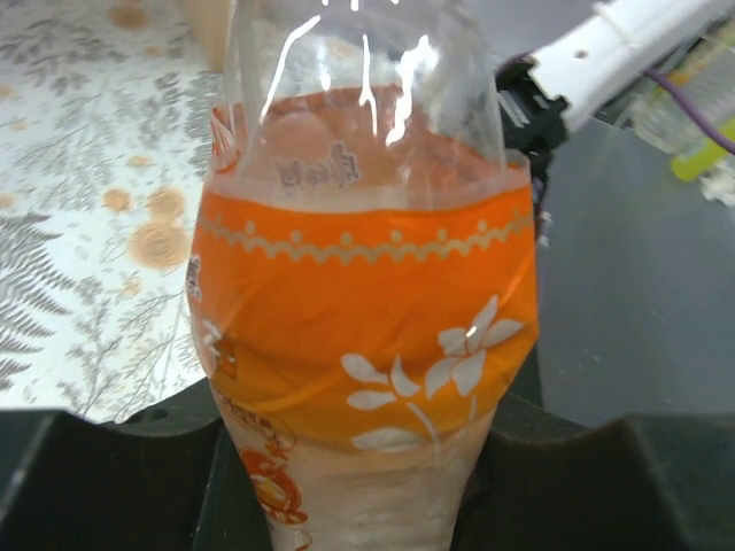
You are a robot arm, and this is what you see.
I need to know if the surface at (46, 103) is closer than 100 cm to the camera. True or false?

true

